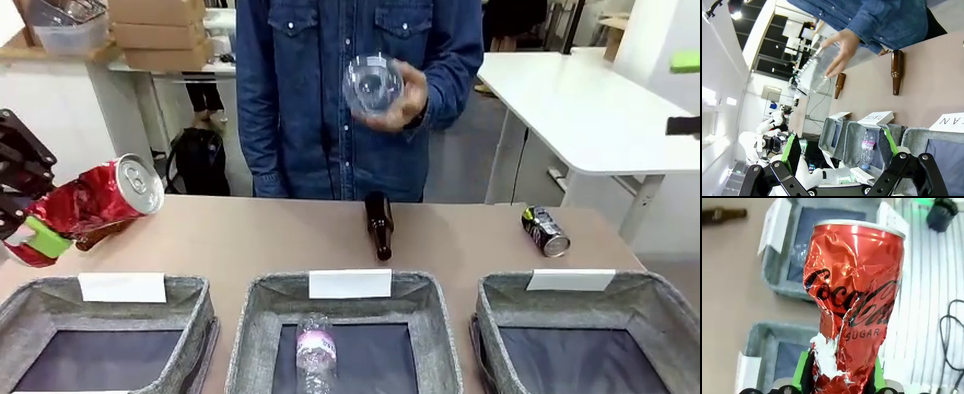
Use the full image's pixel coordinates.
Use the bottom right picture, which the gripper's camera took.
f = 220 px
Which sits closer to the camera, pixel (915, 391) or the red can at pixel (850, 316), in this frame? The red can at pixel (850, 316)
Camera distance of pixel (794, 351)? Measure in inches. 19.0 inches
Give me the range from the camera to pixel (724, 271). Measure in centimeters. 55.4 centimeters
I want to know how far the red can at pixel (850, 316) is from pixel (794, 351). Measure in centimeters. 40.0 centimeters
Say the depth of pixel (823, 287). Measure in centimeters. 11.2 centimeters
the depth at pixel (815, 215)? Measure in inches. 21.4 inches
